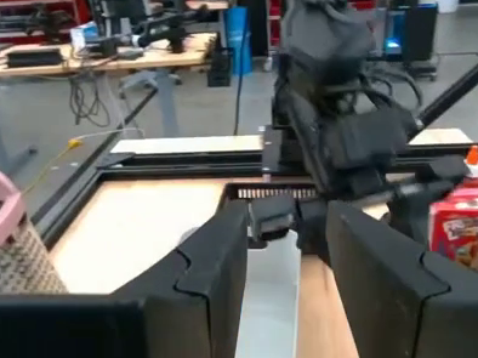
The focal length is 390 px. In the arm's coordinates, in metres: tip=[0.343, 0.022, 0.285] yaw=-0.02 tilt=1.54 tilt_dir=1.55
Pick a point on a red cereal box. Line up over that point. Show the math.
Red cereal box: at (472, 211)
Spot straight below the gripper: below the picture
Gap right in the picture ≈ 0.182 m
Gap up in the picture ≈ 0.218 m
Picture right, in the arm's axes = (cos(yaw), sin(yaw)) = (cos(-0.02), sin(-0.02)) = (1.000, -0.020)
Picture up, in the arm's axes = (-sin(yaw), cos(yaw)) = (0.020, 1.000)
Move = gap right · picture right + gap up · picture up = 0.182 · (1.000, -0.020) + 0.218 · (0.020, 1.000) = (0.186, 0.214) m
New position = tip + move = (0.343, 0.022) + (0.186, 0.214) = (0.529, 0.236) m
Length of the move = √(0.186² + 0.214²) = 0.284 m
Lined up before the move (within 0.02 m)? 0.284 ≥ 0.02, so no
